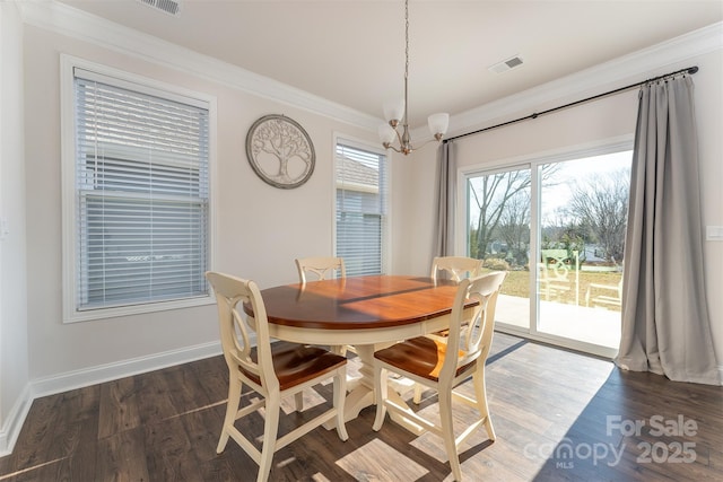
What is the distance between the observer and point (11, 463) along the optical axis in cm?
149

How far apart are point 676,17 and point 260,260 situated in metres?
3.90

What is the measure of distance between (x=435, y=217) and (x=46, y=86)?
12.8ft

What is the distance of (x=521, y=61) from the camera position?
2.73 meters

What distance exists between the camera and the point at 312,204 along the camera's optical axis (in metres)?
3.53

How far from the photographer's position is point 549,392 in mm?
2174

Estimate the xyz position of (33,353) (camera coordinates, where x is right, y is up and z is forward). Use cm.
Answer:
(-228, -78, 210)

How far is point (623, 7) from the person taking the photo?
2.07 metres

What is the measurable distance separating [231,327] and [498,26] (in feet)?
9.05

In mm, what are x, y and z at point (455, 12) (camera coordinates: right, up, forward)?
(668, 1617, 2145)

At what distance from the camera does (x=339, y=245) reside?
3855mm

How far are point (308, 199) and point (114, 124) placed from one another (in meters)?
1.79

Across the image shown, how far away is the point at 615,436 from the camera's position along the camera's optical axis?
67.0 inches

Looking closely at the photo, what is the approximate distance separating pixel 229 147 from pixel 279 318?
87.0 inches

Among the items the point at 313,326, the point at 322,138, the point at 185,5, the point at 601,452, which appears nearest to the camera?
the point at 313,326

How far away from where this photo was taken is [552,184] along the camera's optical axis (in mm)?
3256

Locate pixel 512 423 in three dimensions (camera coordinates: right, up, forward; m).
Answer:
(0.91, -1.10, 1.82)

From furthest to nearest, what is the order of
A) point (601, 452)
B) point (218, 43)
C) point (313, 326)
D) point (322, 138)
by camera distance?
point (322, 138), point (218, 43), point (601, 452), point (313, 326)

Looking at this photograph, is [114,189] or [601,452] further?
[114,189]

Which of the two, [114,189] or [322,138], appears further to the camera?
[322,138]

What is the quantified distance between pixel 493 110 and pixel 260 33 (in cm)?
267

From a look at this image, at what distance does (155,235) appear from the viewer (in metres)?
2.58

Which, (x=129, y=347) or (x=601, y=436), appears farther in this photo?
(x=129, y=347)
